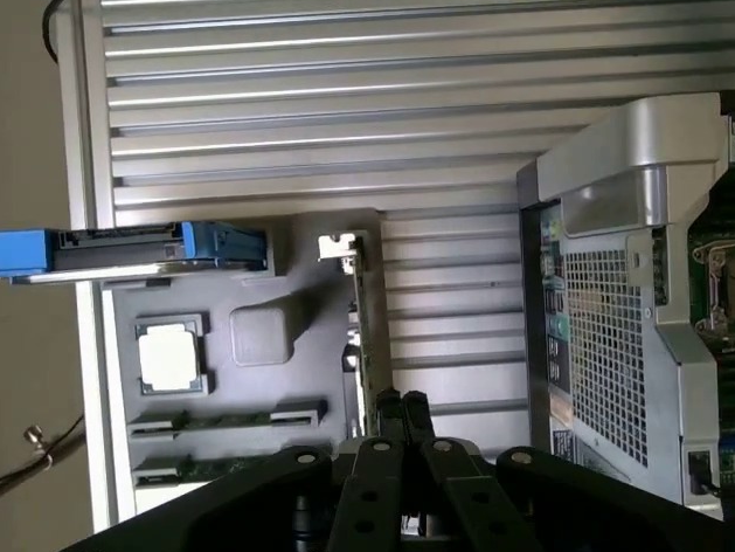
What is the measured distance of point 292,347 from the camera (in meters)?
0.23

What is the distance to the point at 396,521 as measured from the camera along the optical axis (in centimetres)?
7.8

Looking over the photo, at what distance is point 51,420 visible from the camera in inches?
47.00

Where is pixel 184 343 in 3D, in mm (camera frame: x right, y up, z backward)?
(-139, -51, -346)

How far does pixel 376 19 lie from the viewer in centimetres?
36.1

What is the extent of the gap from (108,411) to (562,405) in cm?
35.5

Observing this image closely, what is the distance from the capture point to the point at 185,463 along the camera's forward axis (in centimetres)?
35.5

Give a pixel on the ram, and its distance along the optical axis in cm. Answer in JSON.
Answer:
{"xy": [359, 314], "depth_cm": 28.0}

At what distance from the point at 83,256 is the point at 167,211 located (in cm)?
16.3

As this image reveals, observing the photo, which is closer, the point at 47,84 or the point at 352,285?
the point at 352,285

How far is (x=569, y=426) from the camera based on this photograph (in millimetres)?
316

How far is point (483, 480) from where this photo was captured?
0.09 meters

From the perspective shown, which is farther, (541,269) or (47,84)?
(47,84)

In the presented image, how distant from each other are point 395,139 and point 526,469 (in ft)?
0.99

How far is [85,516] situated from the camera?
118.5 cm

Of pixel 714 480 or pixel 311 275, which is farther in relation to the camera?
pixel 311 275

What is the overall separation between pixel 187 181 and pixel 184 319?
0.11m

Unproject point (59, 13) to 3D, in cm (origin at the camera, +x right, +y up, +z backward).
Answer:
(-24.5, 20.9, -36.4)
